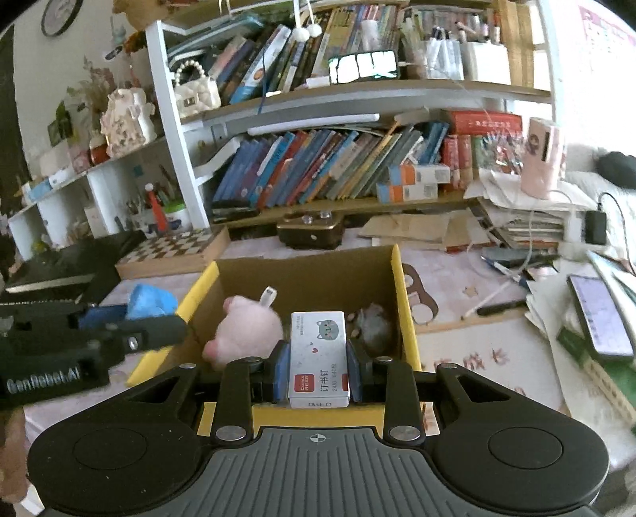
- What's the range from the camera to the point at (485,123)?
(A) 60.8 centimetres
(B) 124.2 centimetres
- (A) 60.8 centimetres
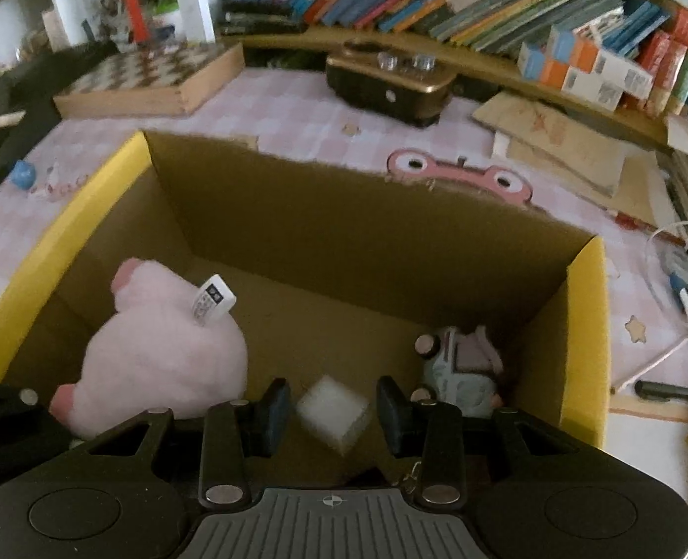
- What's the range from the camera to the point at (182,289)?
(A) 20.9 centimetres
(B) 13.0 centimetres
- (B) 13.0 centimetres
